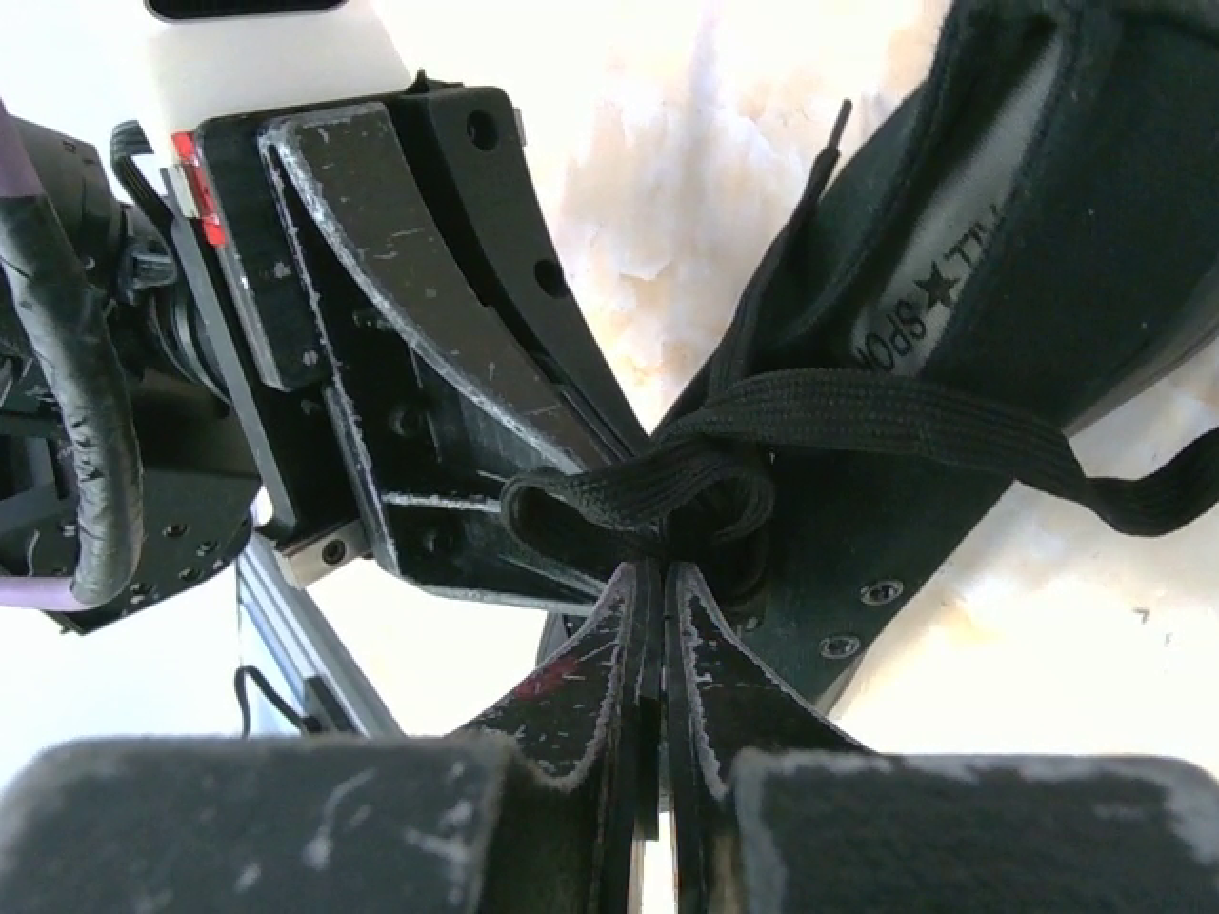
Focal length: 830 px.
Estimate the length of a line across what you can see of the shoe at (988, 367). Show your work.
Real size ≈ 9.3 cm
Edges: (804, 198), (1166, 530)
Size in the image = √((1166 − 804)² + (530 − 198)²) = 491 px
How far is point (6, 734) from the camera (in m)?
0.68
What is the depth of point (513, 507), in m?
0.17
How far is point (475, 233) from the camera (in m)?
0.17
